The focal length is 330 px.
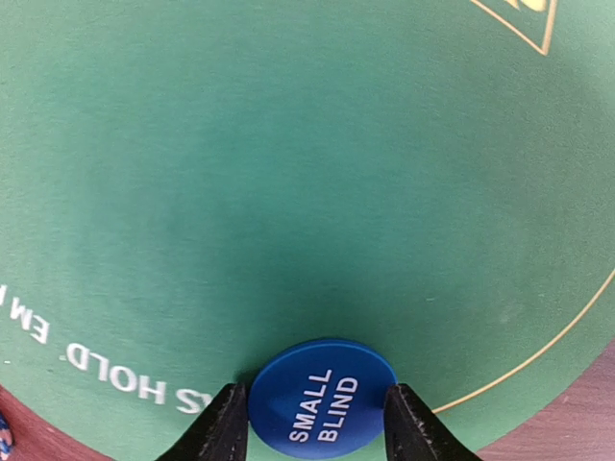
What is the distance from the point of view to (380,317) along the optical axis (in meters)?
0.093

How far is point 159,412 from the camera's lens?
0.092m

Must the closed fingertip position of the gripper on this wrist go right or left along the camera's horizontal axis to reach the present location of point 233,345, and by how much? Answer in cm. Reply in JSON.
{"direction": "left", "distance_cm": 2.5}

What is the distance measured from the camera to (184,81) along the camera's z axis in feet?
0.260

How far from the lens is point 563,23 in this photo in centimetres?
8.5

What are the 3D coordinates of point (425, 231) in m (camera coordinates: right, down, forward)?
(0.033, 0.001, 0.091)

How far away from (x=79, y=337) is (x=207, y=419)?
5.6 cm

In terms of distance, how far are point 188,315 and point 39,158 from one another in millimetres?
71

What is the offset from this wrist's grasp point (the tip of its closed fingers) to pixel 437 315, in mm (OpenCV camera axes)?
(38, -27, 3)

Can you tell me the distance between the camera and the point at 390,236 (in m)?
0.090

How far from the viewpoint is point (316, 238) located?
0.290 ft

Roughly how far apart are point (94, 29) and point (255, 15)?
5.3cm

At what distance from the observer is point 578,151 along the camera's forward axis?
0.303 feet

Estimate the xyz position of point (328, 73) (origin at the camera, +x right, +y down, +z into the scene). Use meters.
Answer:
(0.004, -0.042, 0.082)

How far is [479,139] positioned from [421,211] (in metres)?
0.030

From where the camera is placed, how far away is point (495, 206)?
9.2 centimetres

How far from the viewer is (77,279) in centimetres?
8.4

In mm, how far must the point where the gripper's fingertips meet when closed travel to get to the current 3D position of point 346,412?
10

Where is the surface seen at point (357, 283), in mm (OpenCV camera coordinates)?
(13, 16, 91)

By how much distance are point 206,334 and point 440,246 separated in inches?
2.92

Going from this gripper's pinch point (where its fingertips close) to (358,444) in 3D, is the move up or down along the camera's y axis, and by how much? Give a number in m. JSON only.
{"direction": "down", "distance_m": 0.018}

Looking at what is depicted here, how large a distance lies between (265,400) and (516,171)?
4.19 inches
